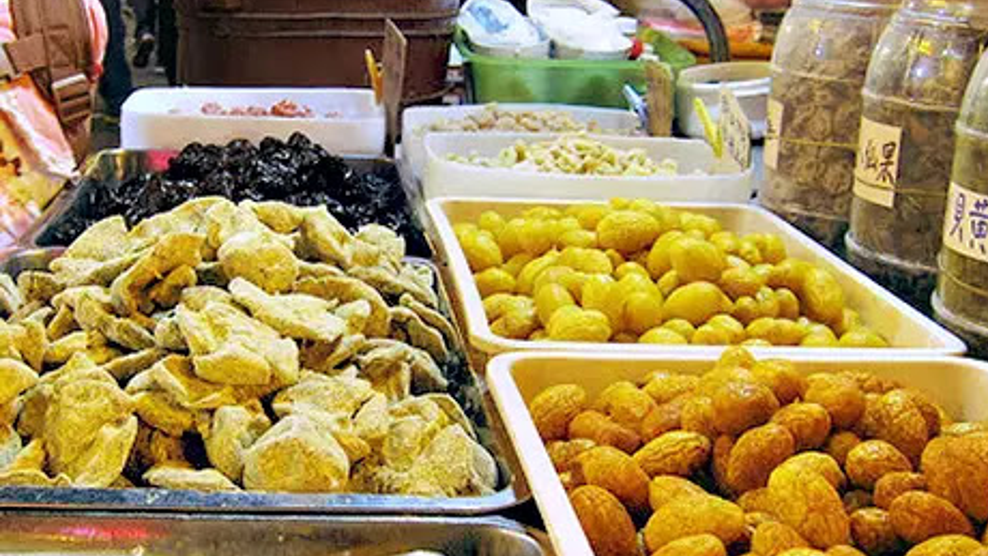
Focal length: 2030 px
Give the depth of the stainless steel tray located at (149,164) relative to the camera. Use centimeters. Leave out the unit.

152.6

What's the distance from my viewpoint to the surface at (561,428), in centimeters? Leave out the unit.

97.6

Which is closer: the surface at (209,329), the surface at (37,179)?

surface at (209,329)

